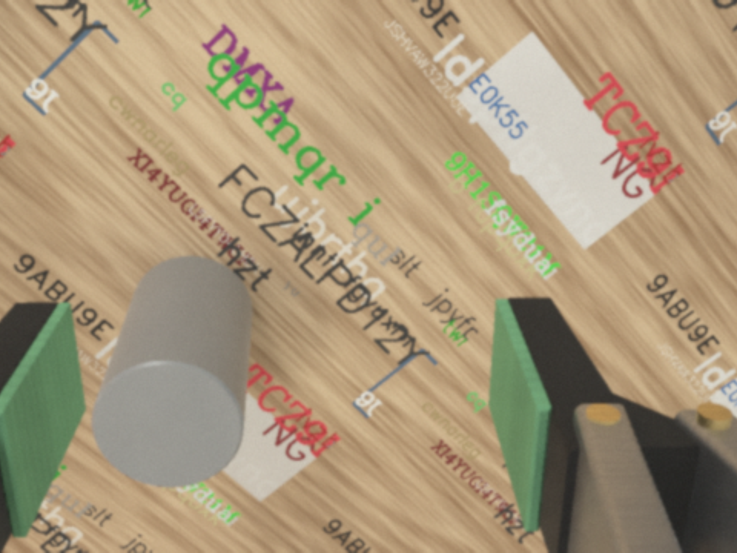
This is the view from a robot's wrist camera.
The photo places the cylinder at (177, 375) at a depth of 25 centimeters.
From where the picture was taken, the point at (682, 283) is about 34 centimeters away.
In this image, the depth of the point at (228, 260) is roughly 32 centimeters.
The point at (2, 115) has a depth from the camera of 29 centimeters.
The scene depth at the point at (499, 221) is 32 centimeters.
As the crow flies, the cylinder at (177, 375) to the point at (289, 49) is 11 centimeters.
